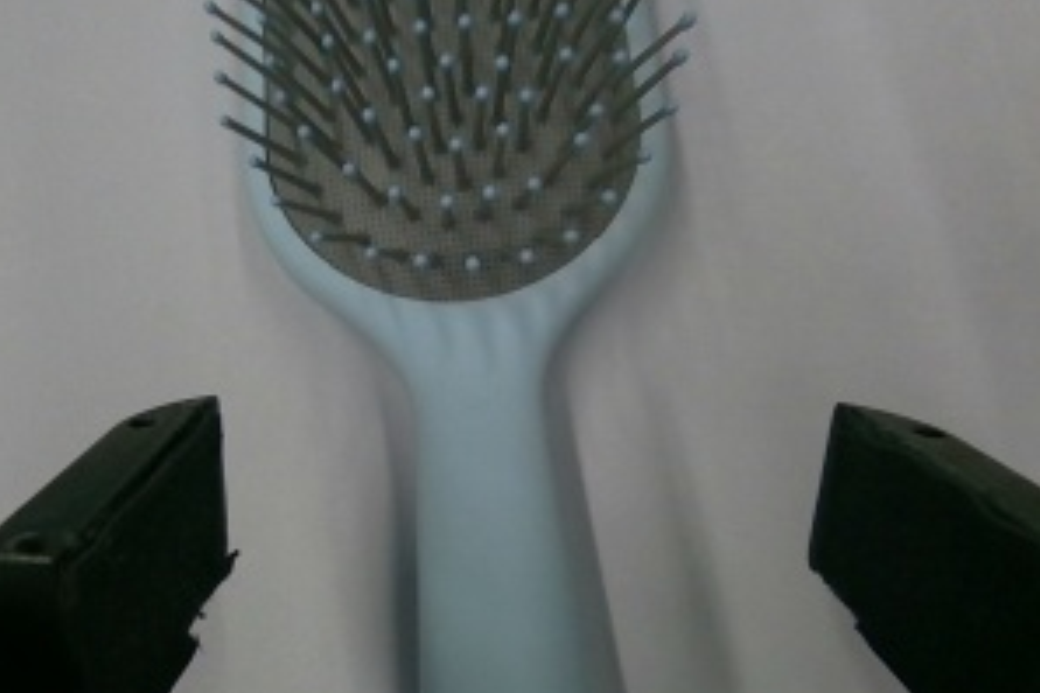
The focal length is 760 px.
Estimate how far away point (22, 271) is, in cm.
14.8
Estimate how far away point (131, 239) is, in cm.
14.7
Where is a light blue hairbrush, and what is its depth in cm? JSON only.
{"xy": [446, 85], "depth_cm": 10.7}
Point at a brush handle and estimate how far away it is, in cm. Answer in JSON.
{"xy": [509, 687], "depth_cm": 9.4}
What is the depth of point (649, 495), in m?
0.133
